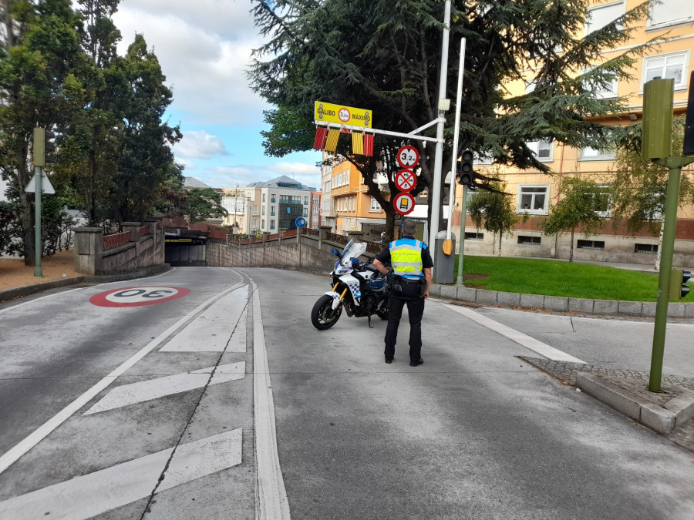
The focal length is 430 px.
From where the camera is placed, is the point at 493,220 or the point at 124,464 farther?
the point at 493,220

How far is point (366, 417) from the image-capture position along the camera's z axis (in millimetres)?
3916

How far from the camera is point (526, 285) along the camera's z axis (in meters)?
11.9

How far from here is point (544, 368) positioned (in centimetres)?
562

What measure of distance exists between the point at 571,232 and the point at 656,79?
24477mm

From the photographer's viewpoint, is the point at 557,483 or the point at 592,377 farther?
the point at 592,377

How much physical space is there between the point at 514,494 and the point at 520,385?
88.2 inches

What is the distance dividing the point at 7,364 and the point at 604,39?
16.0 m

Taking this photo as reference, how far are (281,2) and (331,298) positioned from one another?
34.0 feet

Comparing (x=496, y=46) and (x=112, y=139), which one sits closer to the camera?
(x=496, y=46)

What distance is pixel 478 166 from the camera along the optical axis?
31.4m

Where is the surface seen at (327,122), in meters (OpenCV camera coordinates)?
(-0.55, -3.84, 12.01)

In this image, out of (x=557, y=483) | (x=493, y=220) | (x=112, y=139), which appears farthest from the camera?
(x=493, y=220)

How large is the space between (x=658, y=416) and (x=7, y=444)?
5.36 meters

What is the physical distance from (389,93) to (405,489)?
1315 centimetres

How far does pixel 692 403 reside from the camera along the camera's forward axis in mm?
4145

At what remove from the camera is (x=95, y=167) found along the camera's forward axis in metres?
19.4

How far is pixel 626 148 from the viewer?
40.2ft

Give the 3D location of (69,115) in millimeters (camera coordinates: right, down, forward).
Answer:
(-8797, -4563, 13672)

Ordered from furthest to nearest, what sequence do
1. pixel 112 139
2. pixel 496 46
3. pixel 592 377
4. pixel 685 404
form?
pixel 112 139, pixel 496 46, pixel 592 377, pixel 685 404

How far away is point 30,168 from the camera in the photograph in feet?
48.4

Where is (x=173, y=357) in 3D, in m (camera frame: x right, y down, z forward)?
(-2.15, 1.22, 5.37)

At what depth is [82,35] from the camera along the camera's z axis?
1911cm
